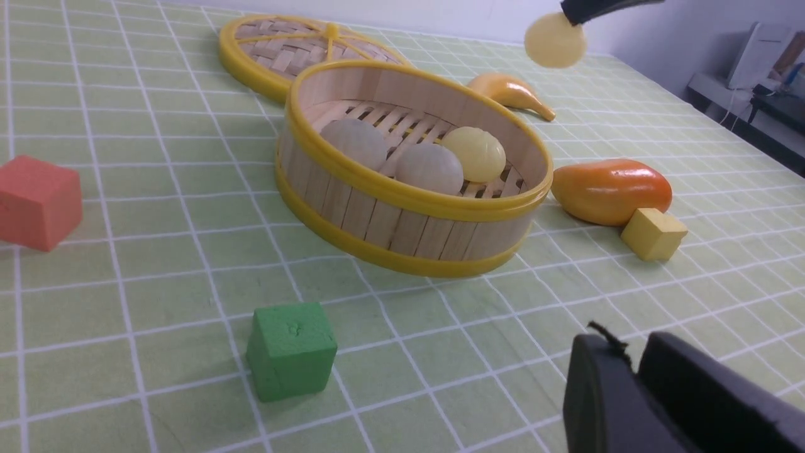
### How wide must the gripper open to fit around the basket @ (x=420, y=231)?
approximately 19.0 centimetres

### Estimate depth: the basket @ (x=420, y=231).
approximately 37.8 centimetres

